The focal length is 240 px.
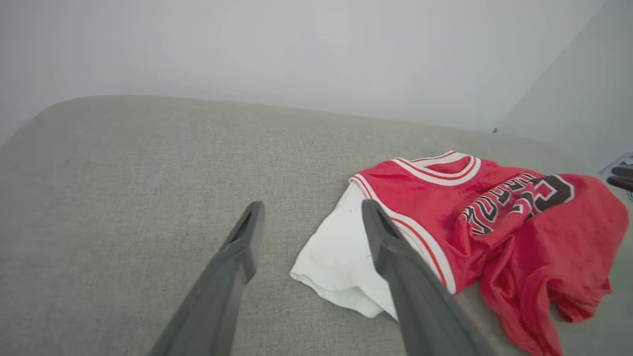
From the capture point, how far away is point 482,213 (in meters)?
0.247

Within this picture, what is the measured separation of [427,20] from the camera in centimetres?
46.8

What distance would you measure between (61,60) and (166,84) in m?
0.166

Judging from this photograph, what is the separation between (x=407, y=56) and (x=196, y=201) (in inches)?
19.81

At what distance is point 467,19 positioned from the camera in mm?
477

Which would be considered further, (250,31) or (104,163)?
(250,31)

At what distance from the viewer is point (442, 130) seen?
41.3 centimetres

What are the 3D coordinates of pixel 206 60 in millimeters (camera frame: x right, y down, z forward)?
(-203, -205, 446)

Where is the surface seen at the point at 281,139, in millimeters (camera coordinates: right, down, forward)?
(-46, -42, 325)

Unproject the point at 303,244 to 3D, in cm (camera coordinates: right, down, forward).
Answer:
(-1.2, 6.9, 22.8)

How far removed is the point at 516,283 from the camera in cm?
20.4

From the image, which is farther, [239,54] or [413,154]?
[239,54]

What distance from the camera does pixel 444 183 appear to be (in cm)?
28.8

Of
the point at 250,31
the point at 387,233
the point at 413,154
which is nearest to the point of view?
the point at 387,233

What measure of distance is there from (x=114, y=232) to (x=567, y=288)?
38.4 centimetres

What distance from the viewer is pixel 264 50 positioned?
455 millimetres

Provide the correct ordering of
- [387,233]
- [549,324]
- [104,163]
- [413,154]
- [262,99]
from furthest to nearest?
[262,99] > [413,154] > [104,163] > [549,324] > [387,233]

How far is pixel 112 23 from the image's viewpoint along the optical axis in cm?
37.4

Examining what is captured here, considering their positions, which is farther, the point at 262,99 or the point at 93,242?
the point at 262,99

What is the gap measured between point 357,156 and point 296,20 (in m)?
0.284

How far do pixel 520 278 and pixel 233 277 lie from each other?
0.250m

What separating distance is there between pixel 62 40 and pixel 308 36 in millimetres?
412

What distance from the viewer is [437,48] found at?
1.693ft
